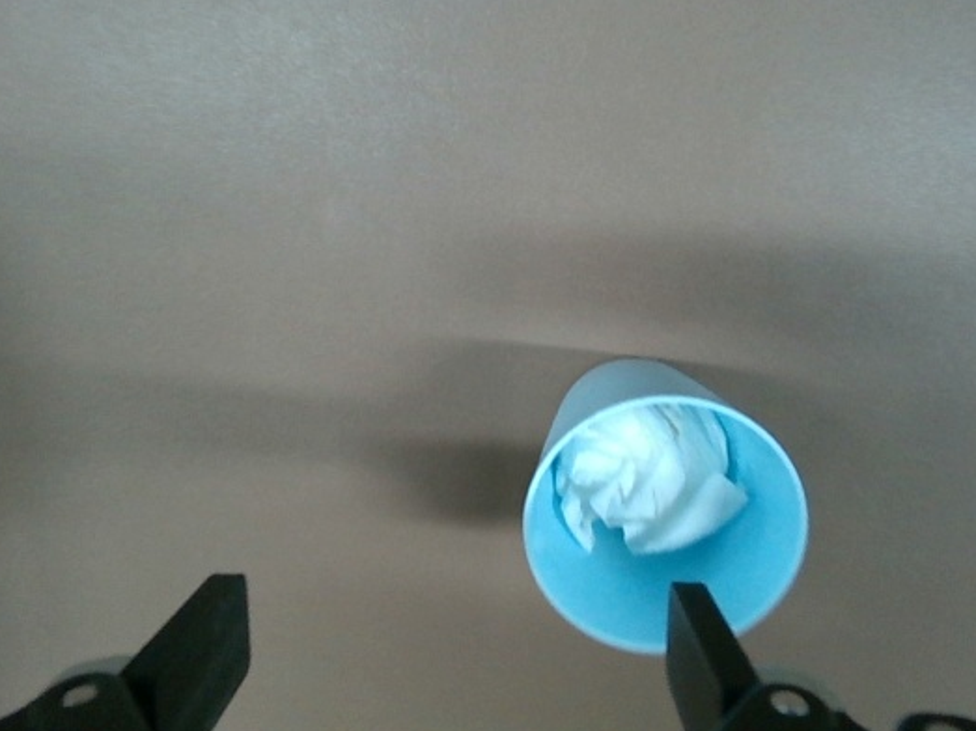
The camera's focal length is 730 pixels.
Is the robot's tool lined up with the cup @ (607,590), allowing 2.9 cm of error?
no
